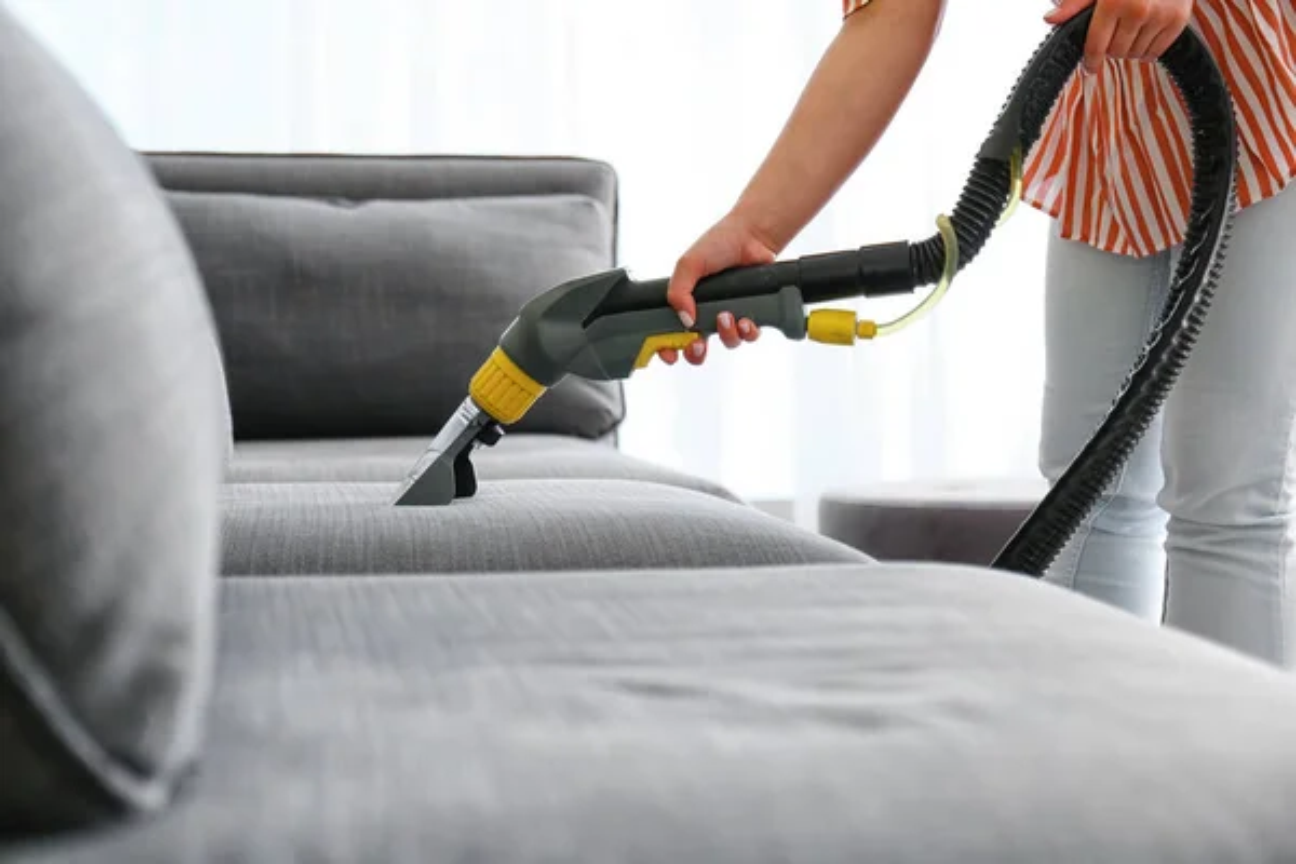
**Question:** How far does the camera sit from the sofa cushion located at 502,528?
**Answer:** 1.69 m

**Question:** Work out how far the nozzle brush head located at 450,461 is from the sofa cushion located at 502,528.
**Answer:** 0.14 m

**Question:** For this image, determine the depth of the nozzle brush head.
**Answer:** 1.82 m

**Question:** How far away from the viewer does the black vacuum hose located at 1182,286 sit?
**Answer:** 1.80 m

